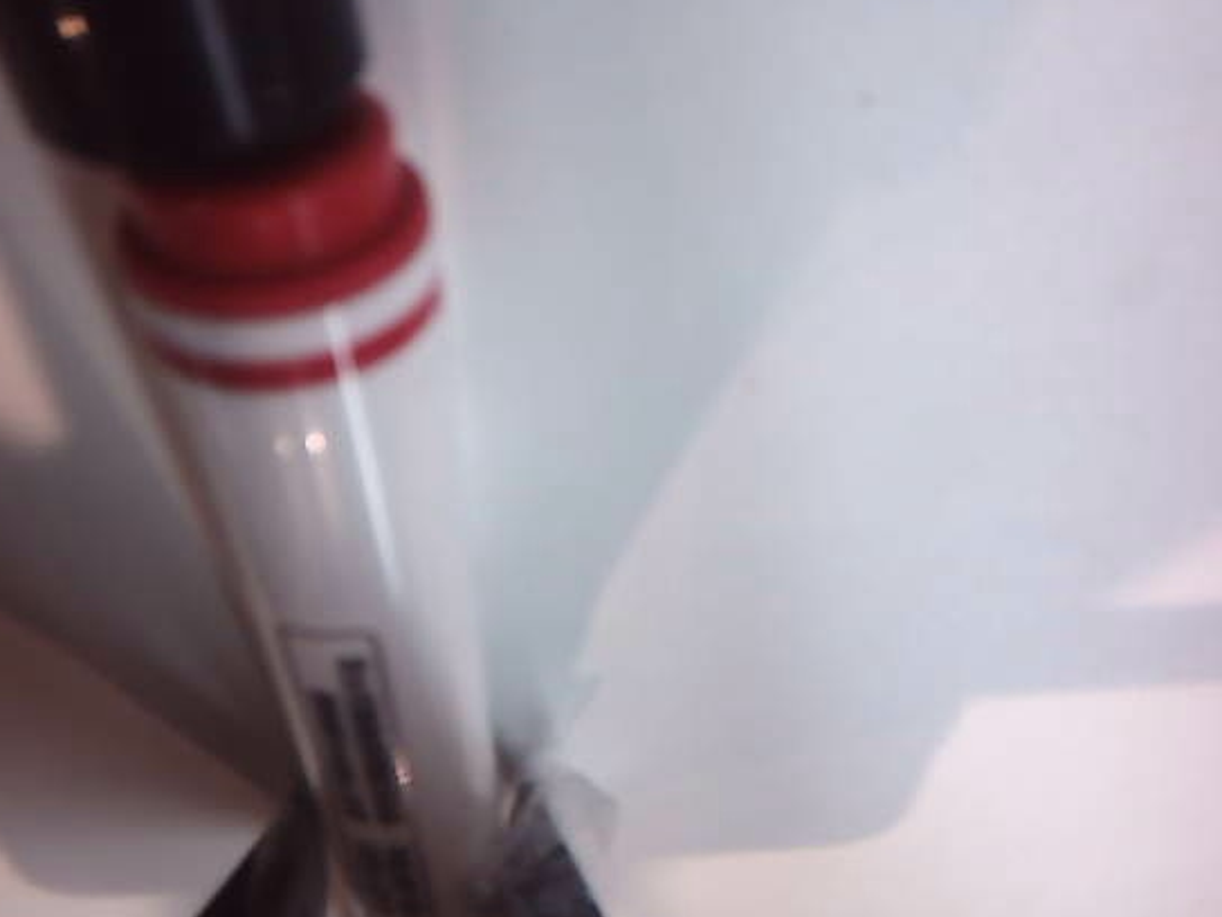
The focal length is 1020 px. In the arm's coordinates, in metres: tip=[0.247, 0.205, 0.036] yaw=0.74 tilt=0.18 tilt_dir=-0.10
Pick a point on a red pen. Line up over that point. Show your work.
Red pen: pixel (315, 529)
Spot straight below the gripper: (420, 790)
Gap right in the image ≈ -0.003 m
Gap up in the image ≈ 0.044 m
Image right, in the arm's axes = (cos(yaw), sin(yaw)) = (cos(0.74), sin(0.74)) = (0.738, 0.674)
Image up, in the arm's axes = (-sin(yaw), cos(yaw)) = (-0.674, 0.738)
Move = gap right · image right + gap up · image up = -0.003 · (0.738, 0.674) + 0.044 · (-0.674, 0.738) = (-0.032, 0.030) m
New position = tip + move = (0.247, 0.205) + (-0.032, 0.030) = (0.215, 0.235) m
Distance to move = √((-0.032)² + 0.030²) = 0.044 m
Already lined up (within 0.02 m)? 0.044 ≥ 0.02, so no
